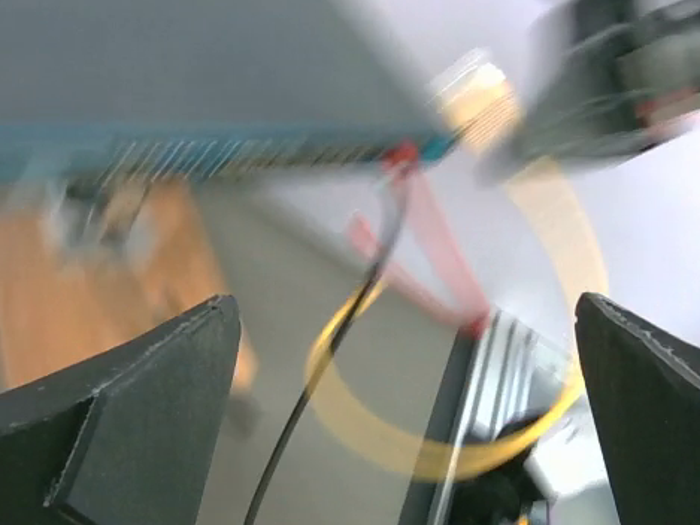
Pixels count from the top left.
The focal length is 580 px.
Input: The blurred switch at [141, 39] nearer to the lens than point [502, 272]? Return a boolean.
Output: True
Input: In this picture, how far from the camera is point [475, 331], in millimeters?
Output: 850 millimeters.
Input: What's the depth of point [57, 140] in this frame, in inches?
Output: 13.0 inches.
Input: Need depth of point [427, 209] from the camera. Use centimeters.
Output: 79.3 centimeters.
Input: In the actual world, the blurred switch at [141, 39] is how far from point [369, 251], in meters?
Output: 0.499 meters.
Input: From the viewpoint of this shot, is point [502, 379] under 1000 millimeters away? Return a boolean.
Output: True
